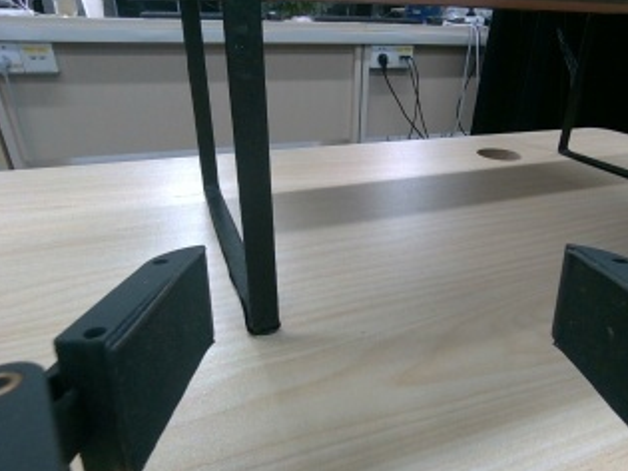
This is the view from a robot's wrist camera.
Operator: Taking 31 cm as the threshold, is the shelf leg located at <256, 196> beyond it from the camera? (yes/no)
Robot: no
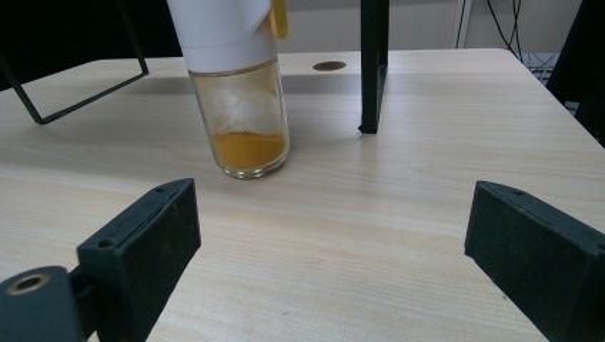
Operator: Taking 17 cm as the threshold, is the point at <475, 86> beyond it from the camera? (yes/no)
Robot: yes
